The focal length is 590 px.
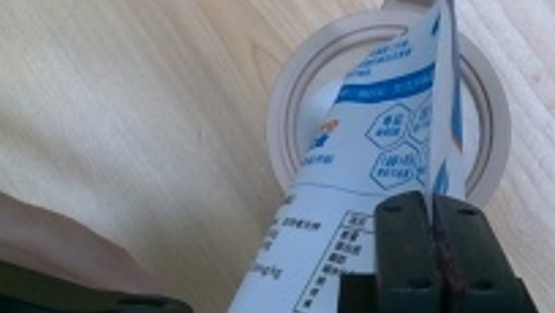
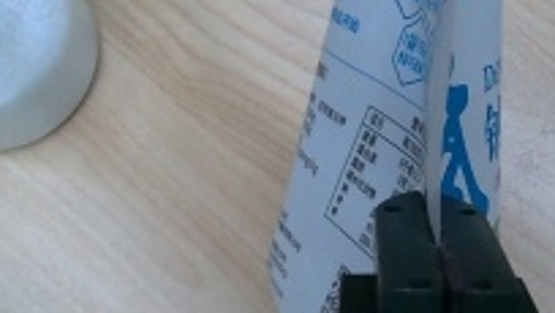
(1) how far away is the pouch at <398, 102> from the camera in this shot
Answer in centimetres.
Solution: That's 13 cm.
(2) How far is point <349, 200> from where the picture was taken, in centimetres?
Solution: I'd say 14 cm.
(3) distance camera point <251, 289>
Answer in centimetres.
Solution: I'd estimate 22 cm.
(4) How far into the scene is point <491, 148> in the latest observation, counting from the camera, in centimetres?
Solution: It's roughly 12 cm from the lens.
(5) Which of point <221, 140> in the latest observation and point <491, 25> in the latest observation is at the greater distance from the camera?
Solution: The farther one is point <221, 140> in the latest observation.
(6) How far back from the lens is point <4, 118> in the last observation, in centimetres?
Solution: I'd estimate 22 cm.
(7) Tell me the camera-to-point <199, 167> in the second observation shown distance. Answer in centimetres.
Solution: Depth: 23 cm.
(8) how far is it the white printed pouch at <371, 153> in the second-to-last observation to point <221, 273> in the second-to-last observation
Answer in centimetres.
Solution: Roughly 15 cm.
